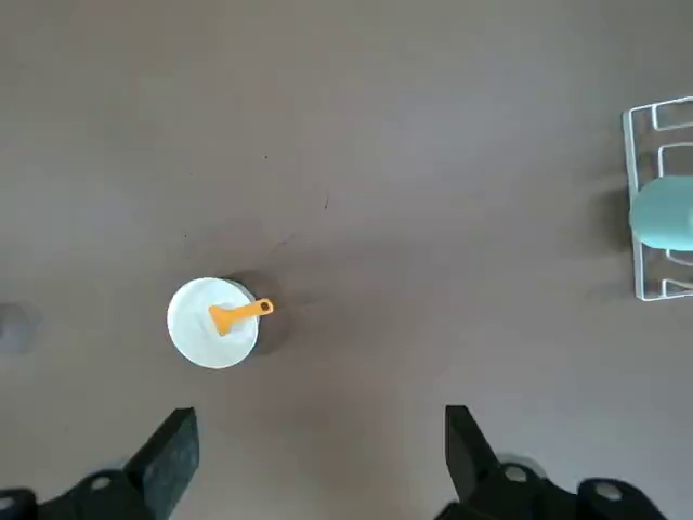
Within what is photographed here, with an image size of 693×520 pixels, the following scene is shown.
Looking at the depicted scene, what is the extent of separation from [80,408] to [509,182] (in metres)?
0.687

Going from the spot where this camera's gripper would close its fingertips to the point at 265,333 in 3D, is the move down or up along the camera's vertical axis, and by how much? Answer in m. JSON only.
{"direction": "down", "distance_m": 0.043}

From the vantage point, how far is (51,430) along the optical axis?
635 mm

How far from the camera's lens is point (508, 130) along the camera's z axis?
1.640 feet

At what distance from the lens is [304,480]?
23.94 inches

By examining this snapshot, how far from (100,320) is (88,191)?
182 millimetres

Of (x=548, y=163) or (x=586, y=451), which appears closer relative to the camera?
(x=548, y=163)

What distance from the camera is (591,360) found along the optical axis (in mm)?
537

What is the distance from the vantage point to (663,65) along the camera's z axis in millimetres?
472

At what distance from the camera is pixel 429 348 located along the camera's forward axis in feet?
1.824

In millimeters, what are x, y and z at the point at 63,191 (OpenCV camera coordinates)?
(-389, -97, 569)

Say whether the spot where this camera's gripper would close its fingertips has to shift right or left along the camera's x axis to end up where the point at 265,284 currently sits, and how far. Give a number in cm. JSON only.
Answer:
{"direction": "left", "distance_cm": 10.2}

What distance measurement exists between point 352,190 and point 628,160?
1.082ft

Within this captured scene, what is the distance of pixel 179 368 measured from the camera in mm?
597

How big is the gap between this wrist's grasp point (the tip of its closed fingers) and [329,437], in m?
0.478

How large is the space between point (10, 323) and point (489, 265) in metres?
0.685

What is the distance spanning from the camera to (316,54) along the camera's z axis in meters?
0.507

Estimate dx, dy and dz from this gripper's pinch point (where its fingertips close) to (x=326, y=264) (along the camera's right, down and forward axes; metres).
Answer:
(-0.020, -0.051, 0.396)

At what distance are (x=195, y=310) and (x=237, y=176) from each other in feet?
0.619

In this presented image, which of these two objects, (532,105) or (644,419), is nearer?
(532,105)

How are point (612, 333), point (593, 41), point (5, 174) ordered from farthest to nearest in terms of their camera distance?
point (5, 174) > point (612, 333) > point (593, 41)

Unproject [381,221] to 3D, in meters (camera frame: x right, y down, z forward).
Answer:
(0.043, -0.051, 0.534)

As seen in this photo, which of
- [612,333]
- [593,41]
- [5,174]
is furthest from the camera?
[5,174]

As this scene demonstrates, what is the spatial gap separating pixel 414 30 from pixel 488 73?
0.332 feet

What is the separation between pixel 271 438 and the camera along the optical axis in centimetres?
60.2

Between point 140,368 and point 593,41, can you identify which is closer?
point 593,41

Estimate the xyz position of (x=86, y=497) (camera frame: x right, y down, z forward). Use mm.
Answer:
(-58, 52, 91)
